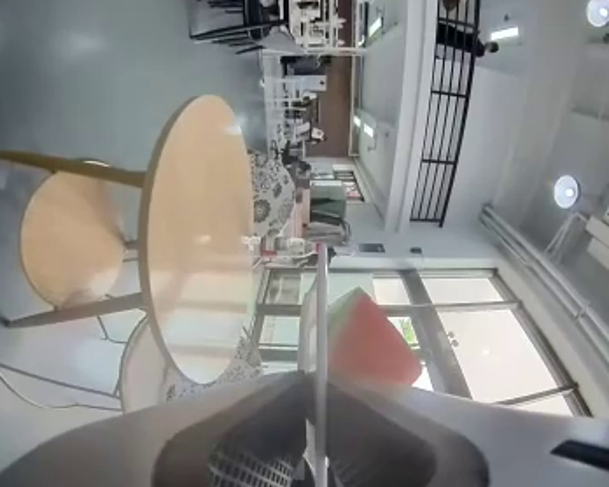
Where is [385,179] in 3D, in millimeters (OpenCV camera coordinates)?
(1559, -1235, 4869)

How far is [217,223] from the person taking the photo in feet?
1.625

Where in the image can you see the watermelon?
(375, 344)

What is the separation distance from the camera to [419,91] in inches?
142.78

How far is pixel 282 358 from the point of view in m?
3.099

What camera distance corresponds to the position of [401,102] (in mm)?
3763

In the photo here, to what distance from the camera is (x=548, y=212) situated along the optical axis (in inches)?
151.50

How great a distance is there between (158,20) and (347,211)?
4.607 metres

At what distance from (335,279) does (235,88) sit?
299.4 centimetres

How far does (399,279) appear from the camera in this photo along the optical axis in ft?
13.358

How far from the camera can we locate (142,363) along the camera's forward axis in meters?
0.600

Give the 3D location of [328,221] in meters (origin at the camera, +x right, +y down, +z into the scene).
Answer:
(0.375, -0.351, 4.190)

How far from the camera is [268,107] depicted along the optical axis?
15.264 feet

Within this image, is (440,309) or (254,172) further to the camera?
(440,309)

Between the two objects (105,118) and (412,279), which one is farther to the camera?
(412,279)

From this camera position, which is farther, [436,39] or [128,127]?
[436,39]

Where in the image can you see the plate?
(315, 358)

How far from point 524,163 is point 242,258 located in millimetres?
5782

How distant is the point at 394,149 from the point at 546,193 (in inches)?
124.54
